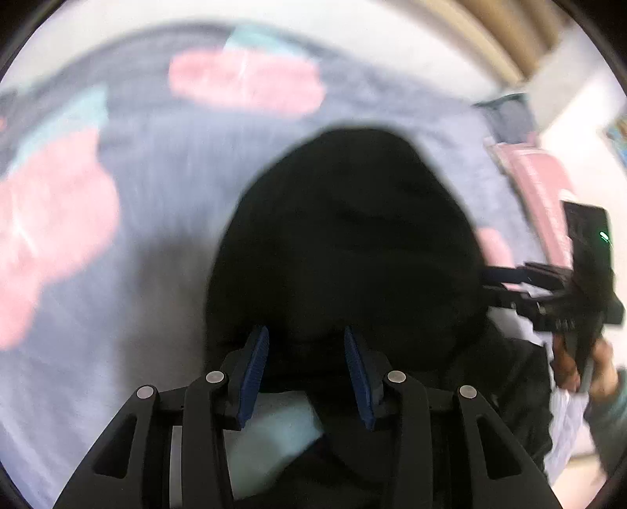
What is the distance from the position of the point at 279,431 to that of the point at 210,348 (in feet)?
0.197

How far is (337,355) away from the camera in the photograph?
0.129 m

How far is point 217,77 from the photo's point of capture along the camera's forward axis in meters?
0.196

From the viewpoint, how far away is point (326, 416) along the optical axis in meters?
0.121

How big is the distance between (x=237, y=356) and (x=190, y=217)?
0.099m

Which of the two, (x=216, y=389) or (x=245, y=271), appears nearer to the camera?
(x=216, y=389)

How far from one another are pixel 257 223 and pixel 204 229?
0.035m

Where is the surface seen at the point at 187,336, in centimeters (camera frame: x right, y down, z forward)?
(-6.6, 3.7, 11.8)

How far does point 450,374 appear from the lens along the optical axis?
0.149 meters

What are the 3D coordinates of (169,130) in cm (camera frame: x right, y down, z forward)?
(-11.6, -11.7, 15.6)

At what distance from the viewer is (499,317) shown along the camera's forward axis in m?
0.185

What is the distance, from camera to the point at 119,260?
0.115m

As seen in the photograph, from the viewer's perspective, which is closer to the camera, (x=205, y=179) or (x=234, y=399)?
(x=234, y=399)

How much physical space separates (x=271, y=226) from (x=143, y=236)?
0.272 ft

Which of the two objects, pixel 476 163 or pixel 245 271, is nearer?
pixel 245 271

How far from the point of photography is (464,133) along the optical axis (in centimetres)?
37.8

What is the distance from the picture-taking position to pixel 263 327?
4.37 inches

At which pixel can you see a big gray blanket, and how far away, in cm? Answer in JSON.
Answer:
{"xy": [176, 196], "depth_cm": 14.3}
